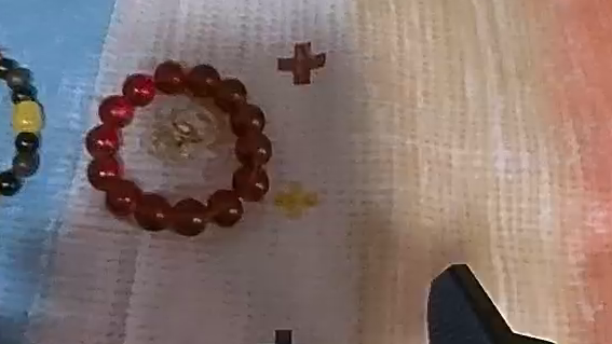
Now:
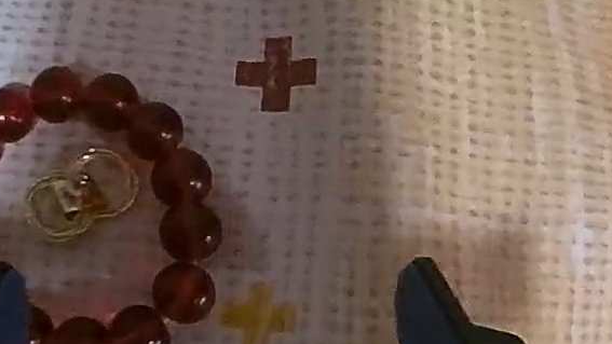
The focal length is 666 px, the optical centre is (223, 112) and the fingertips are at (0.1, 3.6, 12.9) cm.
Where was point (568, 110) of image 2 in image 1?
[490, 83]
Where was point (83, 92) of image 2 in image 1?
[186, 76]
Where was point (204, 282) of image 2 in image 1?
[262, 176]
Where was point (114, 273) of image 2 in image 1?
[207, 177]
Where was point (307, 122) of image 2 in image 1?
[321, 89]
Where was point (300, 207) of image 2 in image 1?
[319, 136]
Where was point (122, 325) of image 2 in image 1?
[214, 203]
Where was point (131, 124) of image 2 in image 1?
[215, 93]
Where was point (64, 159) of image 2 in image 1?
[174, 115]
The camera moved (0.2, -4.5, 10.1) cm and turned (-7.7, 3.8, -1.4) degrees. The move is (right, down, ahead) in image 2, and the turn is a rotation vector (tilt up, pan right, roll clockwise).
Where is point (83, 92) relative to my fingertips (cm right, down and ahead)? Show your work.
In image 1: (186, 76)
Lens distortion: small
With the camera's turn undone = (186, 76) rotated by (7.7, -3.8, 1.4) degrees = (142, -17)
Parallax in y = -17 - 92 = -109 px
Pixels from centre = -17 - 112 = -129 px
Depth = (focal length · move down - pixels from centre · move ahead) / parallax = (666 · (-4.5) - (-129) · 10.1) / (-109) = (-2997 - (-1302.9)) / (-109) = -1694.1 / (-109) = 15.5 cm
Right of the camera = (x - centre x) · depth / focal length = (83 - 223) · 15.5 / 666 = -3.3 cm
Down from the camera = (y - centre y) · depth / focal length = (92 - 112) · 15.5 / 666 = -0.5 cm
From the fingertips = (right, down, depth) - fingertips = (-3.3, -0.5, 15.5) - (0.1, 3.6, 12.9) = (-3.4, -4.1, 2.6) cm
Between the fingers? no
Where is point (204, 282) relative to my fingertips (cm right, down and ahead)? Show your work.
In image 1: (262, 176)
Lens distortion: small
With the camera's turn undone = (262, 176) rotated by (7.7, -3.8, 1.4) degrees = (217, 87)
Parallax in y = 87 - 282 = -195 px
Pixels from centre = 87 - 112 = -25 px
Depth = (focal length · move down - pixels from centre · move ahead) / parallax = (666 · (-4.5) - (-25) · 10.1) / (-195) = (-2997 - (-252.5)) / (-195) = -2744.5 / (-195) = 14.1 cm
Right of the camera = (x - centre x) · depth / focal length = (204 - 223) · 14.1 / 666 = -0.4 cm
Down from the camera = (y - centre y) · depth / focal length = (282 - 112) · 14.1 / 666 = 3.6 cm
From the fingertips = (right, down, depth) - fingertips = (-0.4, 3.6, 14.1) - (0.1, 3.6, 12.9) = (-0.5, 0.0, 1.2) cm
Between the fingers? maybe
